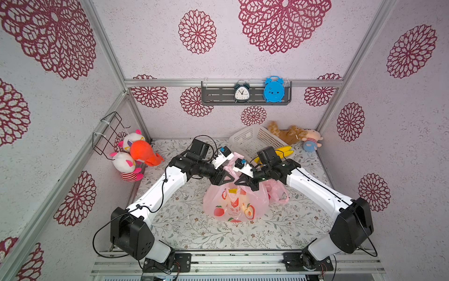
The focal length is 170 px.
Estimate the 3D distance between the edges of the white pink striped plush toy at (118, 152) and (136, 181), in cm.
18.3
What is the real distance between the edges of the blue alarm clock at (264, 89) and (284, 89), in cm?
10.7
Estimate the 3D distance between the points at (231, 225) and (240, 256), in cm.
13.5
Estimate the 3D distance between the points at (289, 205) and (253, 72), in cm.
73.0
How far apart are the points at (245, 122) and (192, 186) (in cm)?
55.0
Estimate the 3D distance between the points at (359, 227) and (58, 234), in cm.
94.0
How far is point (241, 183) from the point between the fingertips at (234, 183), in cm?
3.2
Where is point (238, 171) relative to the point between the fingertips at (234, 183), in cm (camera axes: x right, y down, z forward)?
1.2, -5.9, -8.2
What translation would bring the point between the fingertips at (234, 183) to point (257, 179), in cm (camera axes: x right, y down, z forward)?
8.7, -2.9, -7.8
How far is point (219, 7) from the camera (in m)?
0.715
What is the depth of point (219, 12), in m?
0.730
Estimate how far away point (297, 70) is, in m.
0.918
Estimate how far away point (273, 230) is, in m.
0.847
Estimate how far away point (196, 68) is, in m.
0.903
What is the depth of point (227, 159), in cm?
67.8
